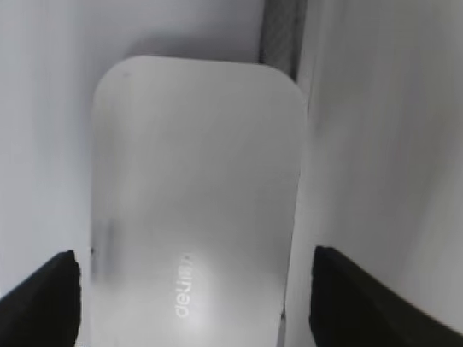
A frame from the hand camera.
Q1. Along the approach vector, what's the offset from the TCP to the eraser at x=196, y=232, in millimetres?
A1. 18 mm.

